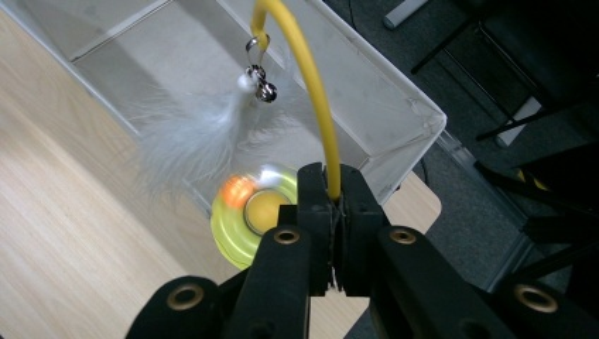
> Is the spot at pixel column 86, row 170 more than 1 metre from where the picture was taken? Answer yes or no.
no
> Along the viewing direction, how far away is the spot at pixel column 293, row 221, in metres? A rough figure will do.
0.09 metres
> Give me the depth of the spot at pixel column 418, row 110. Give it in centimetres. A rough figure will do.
40 centimetres
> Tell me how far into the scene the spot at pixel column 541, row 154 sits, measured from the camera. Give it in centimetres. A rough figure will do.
143 centimetres
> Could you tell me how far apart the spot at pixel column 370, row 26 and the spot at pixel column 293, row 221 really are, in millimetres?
1489 millimetres
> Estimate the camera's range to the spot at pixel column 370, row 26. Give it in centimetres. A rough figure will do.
138 centimetres
